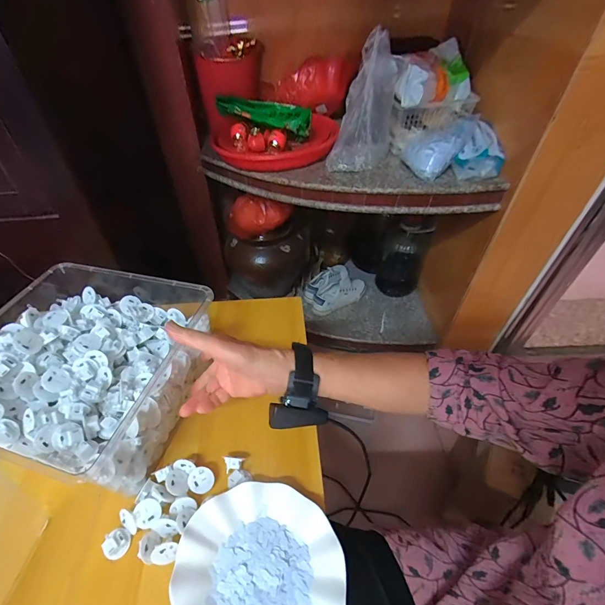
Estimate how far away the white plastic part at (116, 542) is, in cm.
40.0
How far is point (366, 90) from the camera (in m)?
0.751
